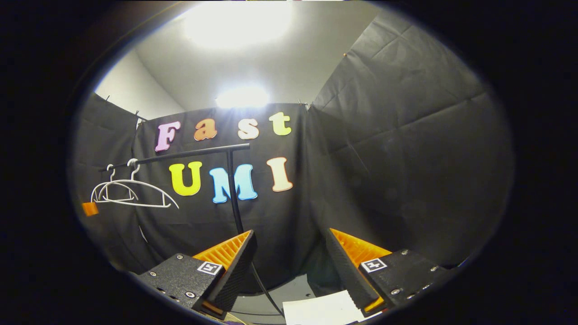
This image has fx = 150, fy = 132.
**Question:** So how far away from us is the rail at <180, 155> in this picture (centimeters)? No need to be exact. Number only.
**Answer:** 35

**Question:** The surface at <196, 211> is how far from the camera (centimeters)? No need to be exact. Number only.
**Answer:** 92

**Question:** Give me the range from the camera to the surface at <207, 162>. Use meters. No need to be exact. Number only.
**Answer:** 1.08

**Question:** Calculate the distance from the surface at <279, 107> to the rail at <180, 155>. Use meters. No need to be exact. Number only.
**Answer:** 1.25

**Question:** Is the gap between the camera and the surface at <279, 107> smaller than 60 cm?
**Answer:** No.

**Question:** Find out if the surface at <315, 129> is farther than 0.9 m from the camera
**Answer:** Yes.

